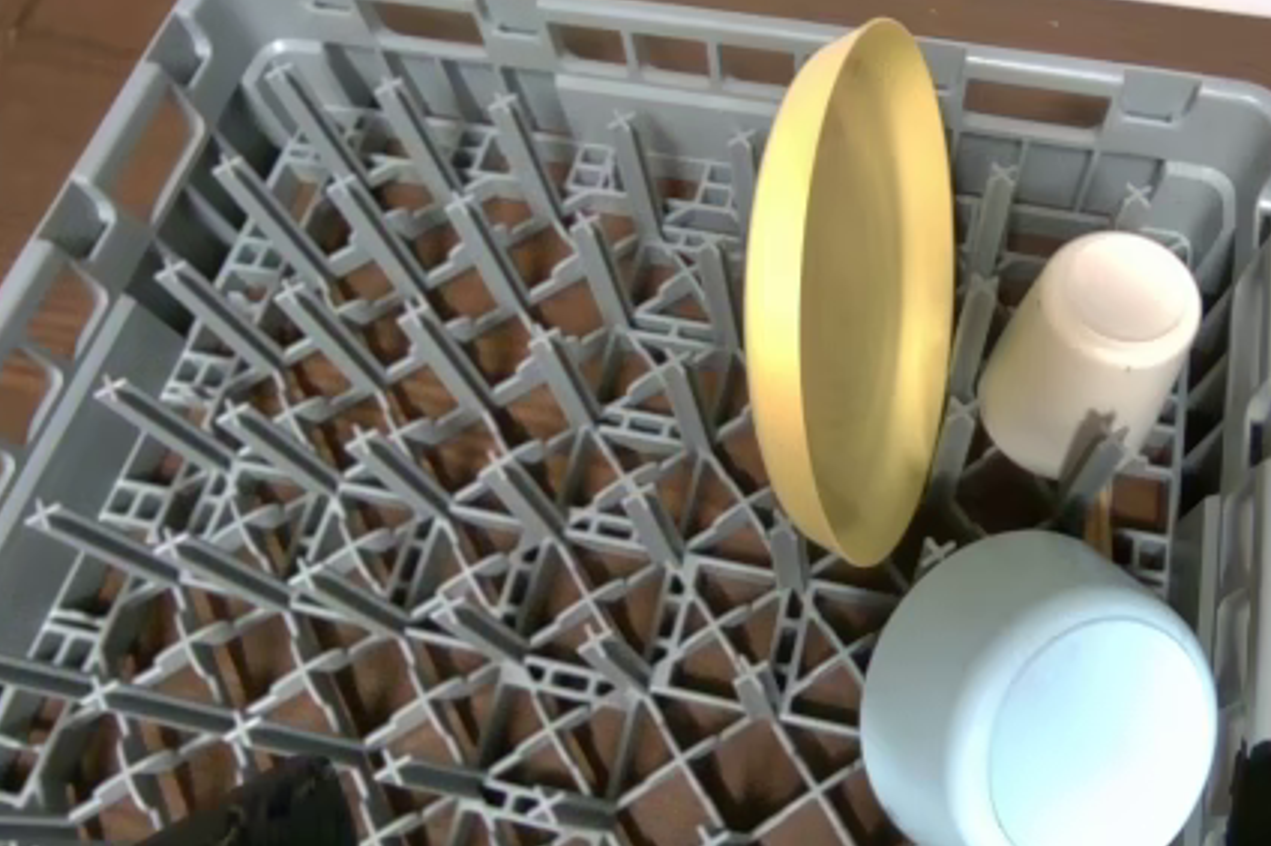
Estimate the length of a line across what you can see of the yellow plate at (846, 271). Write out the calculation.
Physical size ≈ 16.7 cm
Opposite edges: (849, 34), (849, 559)
Size in pixels = 559 - 34 = 525 px
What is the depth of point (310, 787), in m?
0.088
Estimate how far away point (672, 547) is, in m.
0.393
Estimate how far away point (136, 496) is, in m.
0.451
